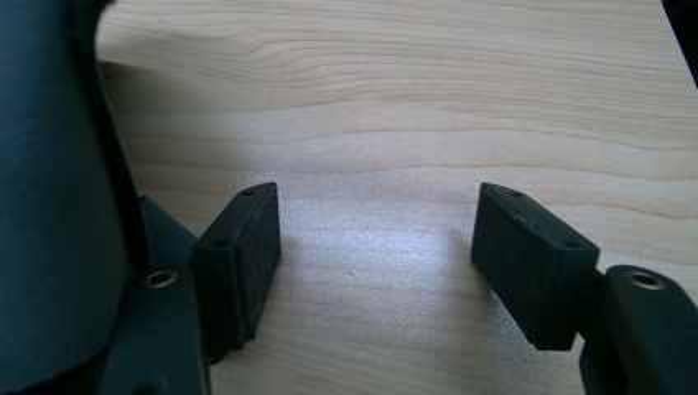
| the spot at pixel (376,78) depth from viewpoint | 14.5 cm. |
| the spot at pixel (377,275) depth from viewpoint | 10.7 cm. |
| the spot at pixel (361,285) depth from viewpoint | 10.6 cm. |
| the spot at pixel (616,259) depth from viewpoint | 11.0 cm. |
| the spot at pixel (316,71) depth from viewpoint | 14.7 cm. |
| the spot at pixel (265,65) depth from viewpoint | 14.8 cm. |
